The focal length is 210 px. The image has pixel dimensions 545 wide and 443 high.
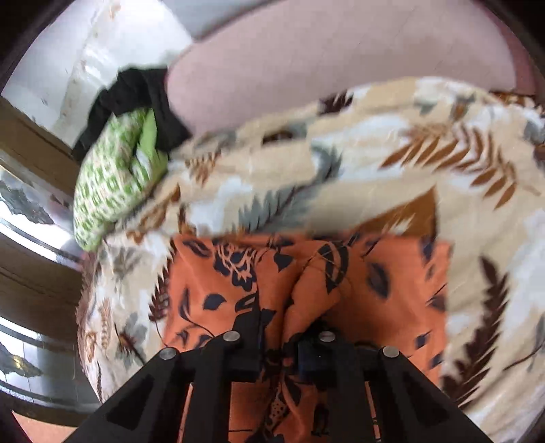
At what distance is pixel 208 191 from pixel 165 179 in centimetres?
18.2

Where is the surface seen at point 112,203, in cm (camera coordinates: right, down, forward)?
(-36.9, -8.1, 36.1)

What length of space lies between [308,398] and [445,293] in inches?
4.93

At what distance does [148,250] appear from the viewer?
0.33 metres

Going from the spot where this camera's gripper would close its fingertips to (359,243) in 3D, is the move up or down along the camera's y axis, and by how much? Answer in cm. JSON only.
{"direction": "up", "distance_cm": 3.3}

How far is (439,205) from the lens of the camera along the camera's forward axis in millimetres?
140

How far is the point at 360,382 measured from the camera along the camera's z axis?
0.168ft

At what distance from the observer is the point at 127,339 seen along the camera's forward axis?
11.56 inches

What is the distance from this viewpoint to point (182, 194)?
338 millimetres

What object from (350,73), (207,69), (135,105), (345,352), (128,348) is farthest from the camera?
(135,105)

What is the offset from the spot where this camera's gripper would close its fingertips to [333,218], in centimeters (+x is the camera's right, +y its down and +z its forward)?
(5.4, -5.6, 6.3)

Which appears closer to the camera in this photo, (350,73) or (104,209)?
(350,73)

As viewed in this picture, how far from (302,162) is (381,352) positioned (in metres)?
0.21

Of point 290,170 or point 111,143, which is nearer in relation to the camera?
point 290,170

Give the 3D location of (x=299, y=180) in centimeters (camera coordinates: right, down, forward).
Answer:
(2.6, -6.5, 22.3)

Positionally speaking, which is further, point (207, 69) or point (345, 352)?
point (207, 69)

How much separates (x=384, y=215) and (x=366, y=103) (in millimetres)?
159

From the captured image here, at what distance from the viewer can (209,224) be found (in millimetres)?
268

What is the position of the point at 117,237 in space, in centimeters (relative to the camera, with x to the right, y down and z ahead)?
(-38.7, -0.5, 40.2)

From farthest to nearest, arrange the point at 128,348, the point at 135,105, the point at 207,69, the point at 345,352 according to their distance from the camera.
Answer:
the point at 135,105
the point at 128,348
the point at 207,69
the point at 345,352

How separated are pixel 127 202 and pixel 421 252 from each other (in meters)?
0.50

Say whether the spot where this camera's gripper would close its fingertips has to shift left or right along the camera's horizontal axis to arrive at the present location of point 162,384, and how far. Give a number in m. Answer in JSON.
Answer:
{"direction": "left", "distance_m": 0.039}

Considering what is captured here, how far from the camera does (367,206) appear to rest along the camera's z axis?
0.592ft

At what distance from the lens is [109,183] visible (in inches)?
12.75

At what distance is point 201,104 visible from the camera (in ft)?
0.96

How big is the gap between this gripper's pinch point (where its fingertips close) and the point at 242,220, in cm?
13.1

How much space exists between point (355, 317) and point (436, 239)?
99mm
